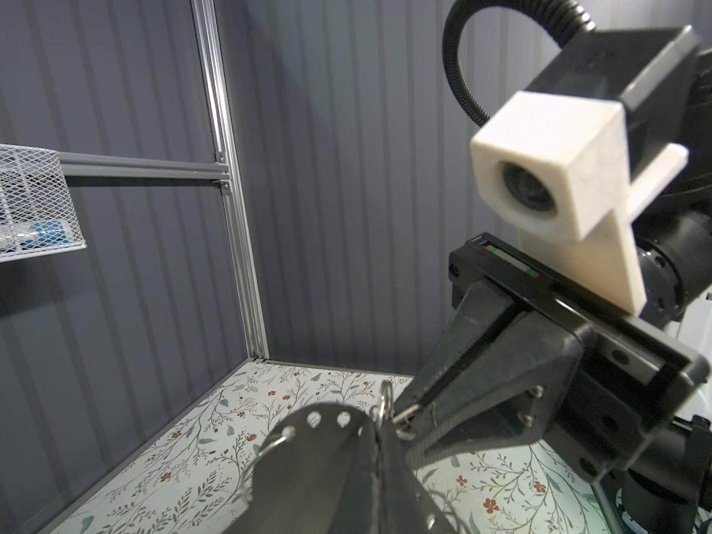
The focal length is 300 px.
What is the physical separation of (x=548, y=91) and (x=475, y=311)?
0.08m

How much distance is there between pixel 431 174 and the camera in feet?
2.02

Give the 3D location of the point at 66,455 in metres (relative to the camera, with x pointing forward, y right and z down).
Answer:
(0.483, -0.435, 0.267)

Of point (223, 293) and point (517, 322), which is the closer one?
point (517, 322)

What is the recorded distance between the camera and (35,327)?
0.45 meters

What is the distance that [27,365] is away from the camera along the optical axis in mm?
442

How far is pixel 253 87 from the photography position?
0.70 metres

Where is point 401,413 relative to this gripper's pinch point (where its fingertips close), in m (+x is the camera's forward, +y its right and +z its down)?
(0.020, 0.012, 0.001)

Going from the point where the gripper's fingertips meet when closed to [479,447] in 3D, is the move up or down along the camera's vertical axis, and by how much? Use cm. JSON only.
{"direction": "down", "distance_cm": 2.5}

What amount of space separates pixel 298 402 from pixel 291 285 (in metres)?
0.28

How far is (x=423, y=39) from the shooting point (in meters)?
0.56

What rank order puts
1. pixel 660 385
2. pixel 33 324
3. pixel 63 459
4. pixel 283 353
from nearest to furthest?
pixel 660 385, pixel 33 324, pixel 63 459, pixel 283 353

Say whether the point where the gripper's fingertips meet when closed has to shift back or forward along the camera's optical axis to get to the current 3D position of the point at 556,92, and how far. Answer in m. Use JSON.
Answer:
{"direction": "back", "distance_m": 0.020}

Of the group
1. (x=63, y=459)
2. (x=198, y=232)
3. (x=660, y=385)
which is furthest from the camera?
(x=198, y=232)

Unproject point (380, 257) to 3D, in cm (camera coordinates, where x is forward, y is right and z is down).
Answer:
(69.8, 5.9, -2.0)

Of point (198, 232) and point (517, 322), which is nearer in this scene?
point (517, 322)

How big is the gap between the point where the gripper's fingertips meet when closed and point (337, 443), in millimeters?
14

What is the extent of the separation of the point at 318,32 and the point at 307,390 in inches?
27.67

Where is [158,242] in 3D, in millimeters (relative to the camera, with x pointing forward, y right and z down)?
(613, -382, -44)

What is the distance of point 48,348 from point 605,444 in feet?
2.11

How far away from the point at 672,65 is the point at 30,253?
50.0cm

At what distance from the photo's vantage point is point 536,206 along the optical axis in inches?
3.23

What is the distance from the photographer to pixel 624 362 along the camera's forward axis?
104 millimetres

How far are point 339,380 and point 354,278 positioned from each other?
22.3cm

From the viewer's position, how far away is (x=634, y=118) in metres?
0.06

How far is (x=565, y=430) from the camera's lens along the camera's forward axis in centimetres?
12.6

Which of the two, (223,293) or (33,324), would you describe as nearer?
(33,324)
